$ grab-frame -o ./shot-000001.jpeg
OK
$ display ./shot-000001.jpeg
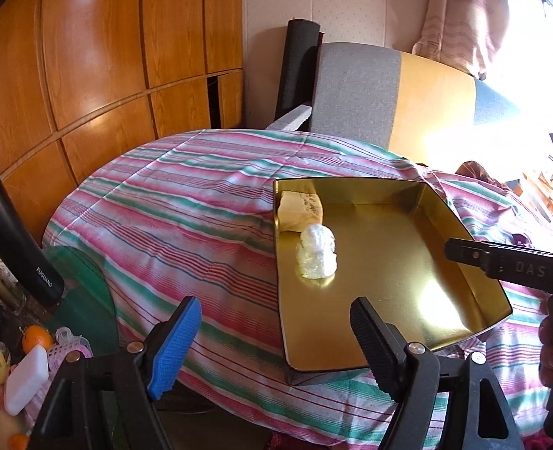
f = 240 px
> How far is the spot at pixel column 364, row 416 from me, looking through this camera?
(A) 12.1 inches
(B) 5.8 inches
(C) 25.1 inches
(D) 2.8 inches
B
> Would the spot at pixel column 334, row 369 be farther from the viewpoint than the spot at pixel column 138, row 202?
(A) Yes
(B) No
B
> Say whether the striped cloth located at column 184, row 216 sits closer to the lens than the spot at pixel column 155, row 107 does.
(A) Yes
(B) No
A
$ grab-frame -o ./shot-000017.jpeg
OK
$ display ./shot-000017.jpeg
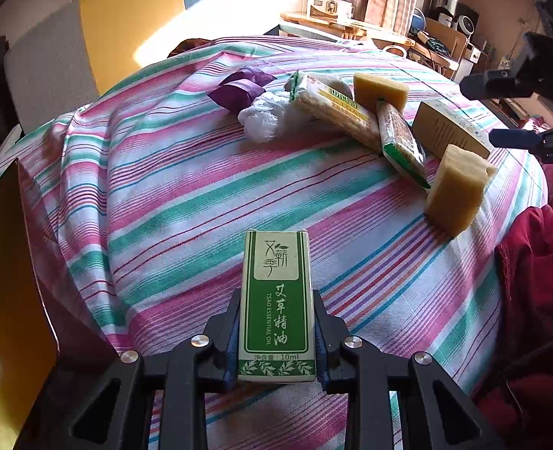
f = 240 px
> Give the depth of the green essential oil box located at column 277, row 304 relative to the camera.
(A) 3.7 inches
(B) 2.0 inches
A
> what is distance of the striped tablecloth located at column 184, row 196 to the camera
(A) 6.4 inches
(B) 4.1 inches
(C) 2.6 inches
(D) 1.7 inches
A
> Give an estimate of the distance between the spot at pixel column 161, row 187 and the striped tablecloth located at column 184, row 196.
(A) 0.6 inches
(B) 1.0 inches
B
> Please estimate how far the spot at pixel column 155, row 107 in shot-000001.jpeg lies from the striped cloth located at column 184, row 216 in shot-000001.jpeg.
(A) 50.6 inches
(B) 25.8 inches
B
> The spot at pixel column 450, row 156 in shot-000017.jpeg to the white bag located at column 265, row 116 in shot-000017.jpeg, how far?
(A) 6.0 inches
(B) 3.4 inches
A
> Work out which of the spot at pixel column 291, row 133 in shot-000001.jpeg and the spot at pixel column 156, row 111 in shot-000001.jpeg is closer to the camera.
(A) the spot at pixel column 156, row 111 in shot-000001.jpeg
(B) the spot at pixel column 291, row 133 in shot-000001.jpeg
B
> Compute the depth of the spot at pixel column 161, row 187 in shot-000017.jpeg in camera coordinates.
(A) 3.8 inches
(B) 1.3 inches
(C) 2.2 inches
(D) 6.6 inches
D
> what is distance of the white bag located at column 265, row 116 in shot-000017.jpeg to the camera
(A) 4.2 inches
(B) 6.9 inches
B
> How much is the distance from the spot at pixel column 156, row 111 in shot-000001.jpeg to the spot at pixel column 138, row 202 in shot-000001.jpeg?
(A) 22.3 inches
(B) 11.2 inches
A
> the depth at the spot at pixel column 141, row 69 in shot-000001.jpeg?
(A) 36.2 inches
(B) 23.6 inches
B
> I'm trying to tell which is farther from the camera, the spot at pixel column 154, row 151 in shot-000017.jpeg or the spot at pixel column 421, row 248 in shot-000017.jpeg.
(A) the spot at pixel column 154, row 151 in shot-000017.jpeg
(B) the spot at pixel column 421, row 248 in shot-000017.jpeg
A
